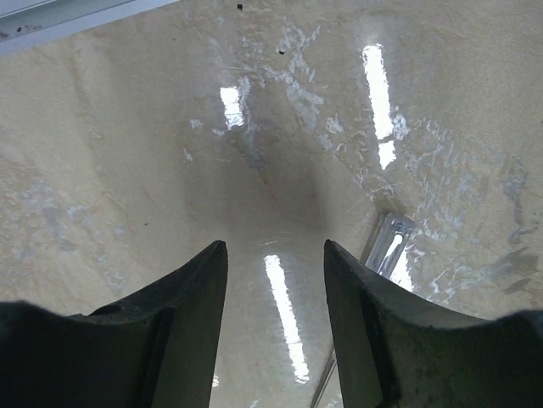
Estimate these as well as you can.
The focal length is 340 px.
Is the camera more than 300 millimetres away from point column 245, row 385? no
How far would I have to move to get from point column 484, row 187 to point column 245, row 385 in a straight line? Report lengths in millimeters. About 164 millimetres apart.
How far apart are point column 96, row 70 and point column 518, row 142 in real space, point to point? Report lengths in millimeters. It's about 186 millimetres.
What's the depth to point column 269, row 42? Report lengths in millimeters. It's about 137 millimetres away.
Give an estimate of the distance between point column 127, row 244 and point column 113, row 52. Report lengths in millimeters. Around 89 millimetres.
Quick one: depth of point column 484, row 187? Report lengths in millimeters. 150 millimetres.
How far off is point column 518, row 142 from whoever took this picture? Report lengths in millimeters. Roughly 143 millimetres from the viewpoint.
